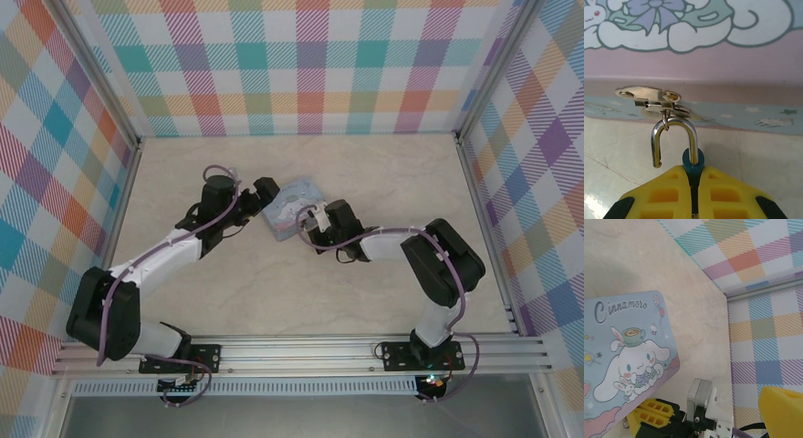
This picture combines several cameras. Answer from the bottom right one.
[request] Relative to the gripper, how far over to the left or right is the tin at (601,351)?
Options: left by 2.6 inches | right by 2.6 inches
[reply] left by 2.6 inches
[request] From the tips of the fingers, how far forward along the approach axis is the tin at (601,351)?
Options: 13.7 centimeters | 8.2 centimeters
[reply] 8.2 centimeters
